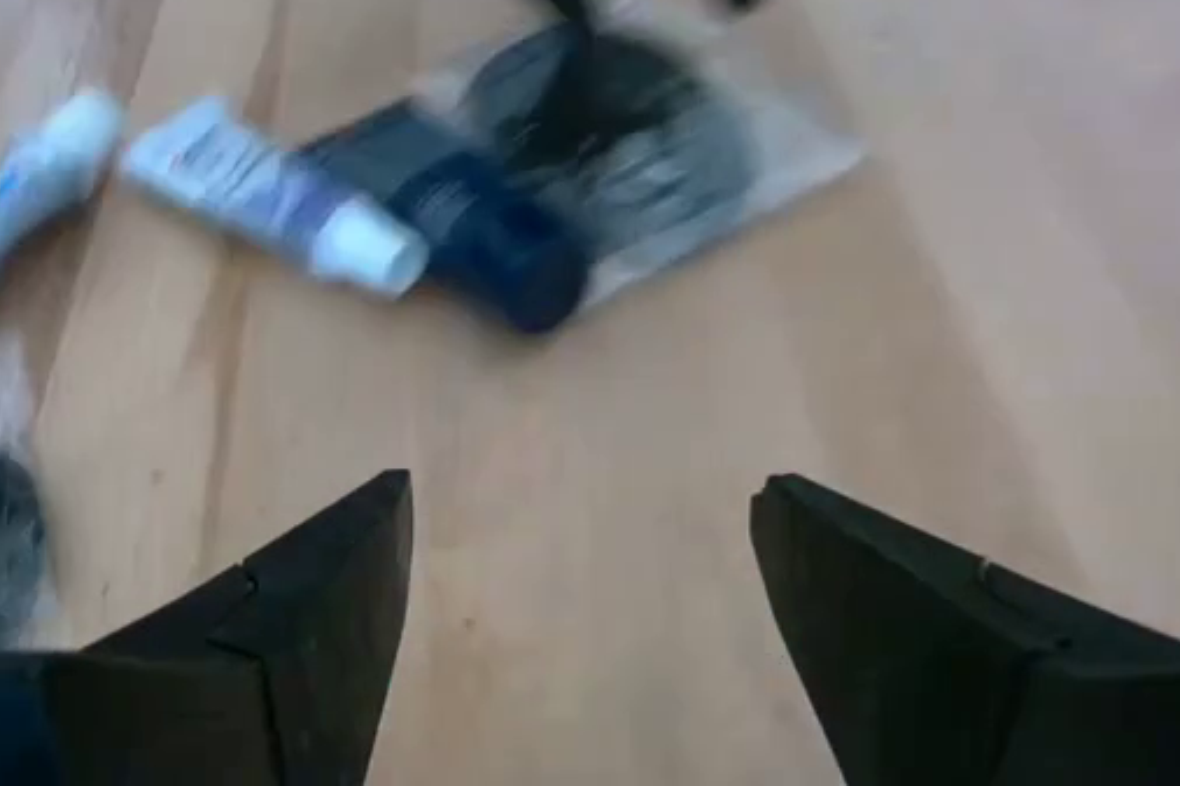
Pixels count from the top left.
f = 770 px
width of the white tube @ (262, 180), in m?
0.025 m
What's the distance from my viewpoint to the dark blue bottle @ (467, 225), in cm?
18.3 cm
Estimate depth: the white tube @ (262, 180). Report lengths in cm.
19.9 cm
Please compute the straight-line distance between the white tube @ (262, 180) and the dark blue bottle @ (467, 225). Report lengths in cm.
5.8 cm
